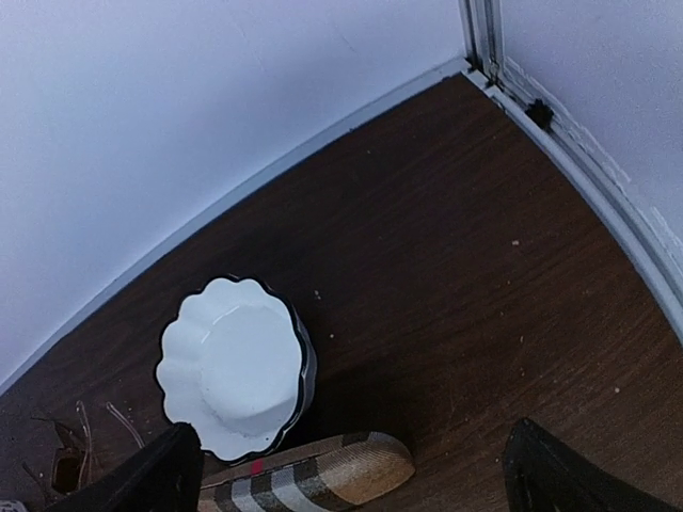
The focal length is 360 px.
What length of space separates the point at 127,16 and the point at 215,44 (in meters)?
0.075

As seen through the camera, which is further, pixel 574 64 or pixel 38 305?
pixel 38 305

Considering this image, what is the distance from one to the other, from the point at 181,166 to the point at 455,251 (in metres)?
0.261

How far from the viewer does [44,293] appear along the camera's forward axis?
352 millimetres

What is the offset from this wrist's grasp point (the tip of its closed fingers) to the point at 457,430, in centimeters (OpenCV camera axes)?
(7.2, 6.3, 12.2)

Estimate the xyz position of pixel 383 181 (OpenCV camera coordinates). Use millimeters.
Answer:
(32, -62, 306)

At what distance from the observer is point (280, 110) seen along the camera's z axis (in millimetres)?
317

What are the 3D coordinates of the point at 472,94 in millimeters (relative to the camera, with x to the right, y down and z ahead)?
(120, -152, 309)

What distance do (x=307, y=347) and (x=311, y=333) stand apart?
45mm

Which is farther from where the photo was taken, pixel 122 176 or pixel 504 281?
pixel 122 176

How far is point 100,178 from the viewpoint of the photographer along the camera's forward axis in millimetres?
285

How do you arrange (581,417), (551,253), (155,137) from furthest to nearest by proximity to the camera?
(155,137), (551,253), (581,417)

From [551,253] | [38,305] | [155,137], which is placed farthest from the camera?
[38,305]

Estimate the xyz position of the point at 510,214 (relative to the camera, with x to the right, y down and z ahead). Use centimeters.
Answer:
(12.5, -3.0, 25.6)

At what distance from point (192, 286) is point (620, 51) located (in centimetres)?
42.3

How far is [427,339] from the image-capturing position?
245mm

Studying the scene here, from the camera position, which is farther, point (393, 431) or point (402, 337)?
point (402, 337)

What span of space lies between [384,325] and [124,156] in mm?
272

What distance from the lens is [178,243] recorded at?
0.370 metres

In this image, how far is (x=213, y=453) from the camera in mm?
221

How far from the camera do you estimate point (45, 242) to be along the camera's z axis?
0.301 meters

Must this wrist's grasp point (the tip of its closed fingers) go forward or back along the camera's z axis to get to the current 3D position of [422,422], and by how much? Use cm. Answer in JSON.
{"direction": "forward", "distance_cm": 13.2}

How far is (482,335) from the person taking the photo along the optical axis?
0.232 m

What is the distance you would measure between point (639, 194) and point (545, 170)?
99 mm

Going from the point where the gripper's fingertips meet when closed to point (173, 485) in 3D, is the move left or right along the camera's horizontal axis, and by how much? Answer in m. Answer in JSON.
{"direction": "left", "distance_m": 0.049}

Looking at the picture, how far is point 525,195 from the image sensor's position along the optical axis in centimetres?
25.7

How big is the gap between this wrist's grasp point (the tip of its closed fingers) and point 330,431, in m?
0.169
